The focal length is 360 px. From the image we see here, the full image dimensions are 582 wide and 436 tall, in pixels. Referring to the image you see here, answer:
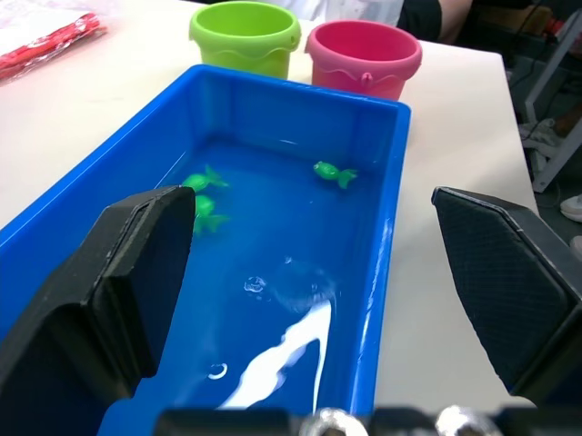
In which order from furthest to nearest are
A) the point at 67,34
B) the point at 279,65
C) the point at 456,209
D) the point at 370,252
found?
the point at 67,34 → the point at 279,65 → the point at 370,252 → the point at 456,209

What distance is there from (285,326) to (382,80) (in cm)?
22.5

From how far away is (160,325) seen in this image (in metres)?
0.071

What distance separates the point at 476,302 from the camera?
7.8 centimetres

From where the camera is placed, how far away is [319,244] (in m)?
0.271

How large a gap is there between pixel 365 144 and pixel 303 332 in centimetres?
17.5

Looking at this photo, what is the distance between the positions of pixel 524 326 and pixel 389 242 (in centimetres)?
13.4

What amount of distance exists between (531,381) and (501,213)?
3.2cm

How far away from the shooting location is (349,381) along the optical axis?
0.485 ft

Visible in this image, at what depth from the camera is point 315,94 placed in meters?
0.307

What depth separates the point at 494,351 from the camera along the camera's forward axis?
0.072 metres

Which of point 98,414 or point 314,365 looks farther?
point 314,365

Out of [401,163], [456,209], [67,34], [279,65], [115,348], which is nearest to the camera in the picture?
[115,348]

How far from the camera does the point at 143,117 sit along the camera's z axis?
253 mm

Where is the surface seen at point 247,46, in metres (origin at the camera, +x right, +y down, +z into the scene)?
(-0.038, -0.158, 0.336)

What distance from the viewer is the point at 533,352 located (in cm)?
6.2

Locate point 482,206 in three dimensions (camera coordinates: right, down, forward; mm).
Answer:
(42, -2, 77)

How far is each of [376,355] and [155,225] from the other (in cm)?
12.3

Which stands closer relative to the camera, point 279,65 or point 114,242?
point 114,242

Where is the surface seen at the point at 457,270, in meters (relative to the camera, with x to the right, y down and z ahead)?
(0.041, 0.013, 0.086)

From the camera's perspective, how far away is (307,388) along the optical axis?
19.8 centimetres

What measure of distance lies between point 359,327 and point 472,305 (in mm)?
88

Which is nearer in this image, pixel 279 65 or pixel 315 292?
pixel 315 292
